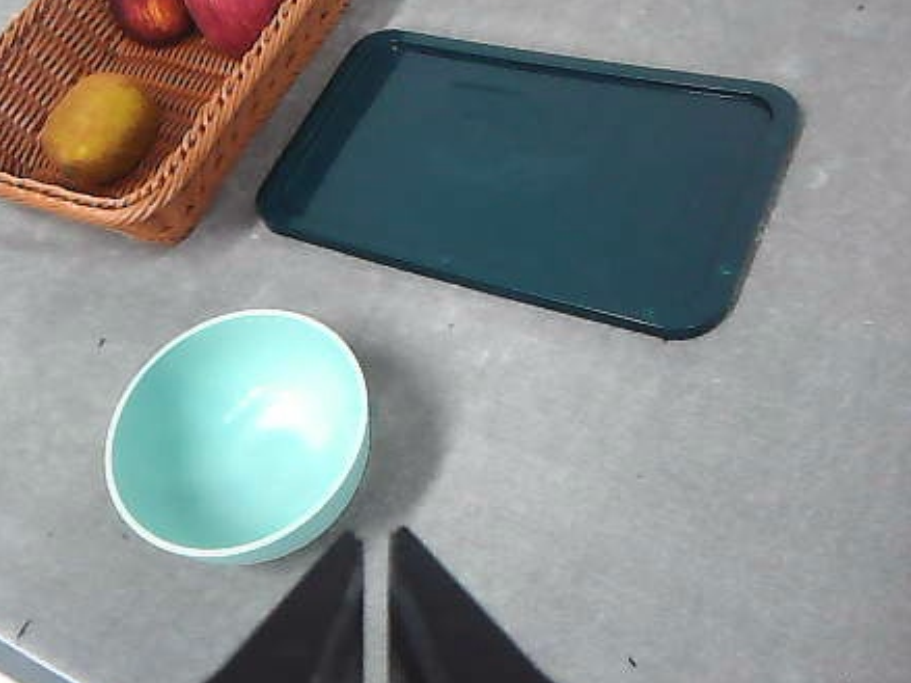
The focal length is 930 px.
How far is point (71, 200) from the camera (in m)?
0.499
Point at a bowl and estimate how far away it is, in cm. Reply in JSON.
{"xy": [237, 439], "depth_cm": 46.4}
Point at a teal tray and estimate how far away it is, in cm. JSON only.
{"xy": [592, 189], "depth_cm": 49.3}
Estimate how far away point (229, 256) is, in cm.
53.6
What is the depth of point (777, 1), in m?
0.540
